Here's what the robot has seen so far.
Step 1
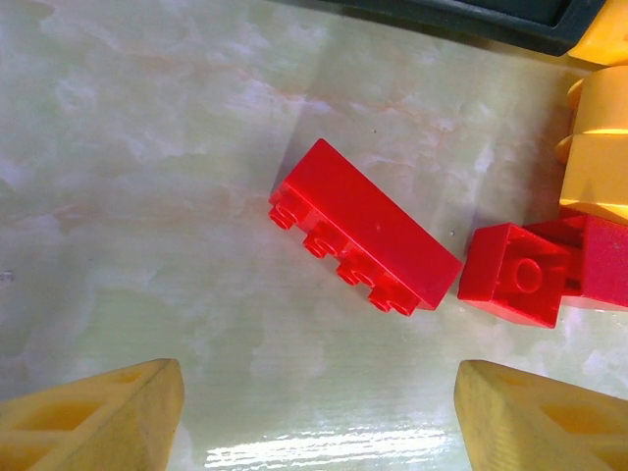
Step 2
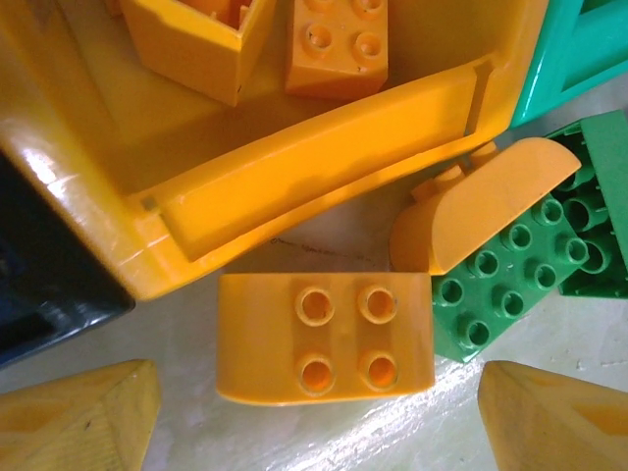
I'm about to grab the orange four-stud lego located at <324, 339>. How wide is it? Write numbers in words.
Thirty-one millimetres.

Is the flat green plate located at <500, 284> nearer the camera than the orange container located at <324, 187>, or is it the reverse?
The orange container.

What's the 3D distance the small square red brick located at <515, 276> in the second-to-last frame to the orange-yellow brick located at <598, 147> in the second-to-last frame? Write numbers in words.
Sixty-six millimetres.

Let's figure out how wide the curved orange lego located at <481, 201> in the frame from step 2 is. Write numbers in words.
Twenty-four millimetres.

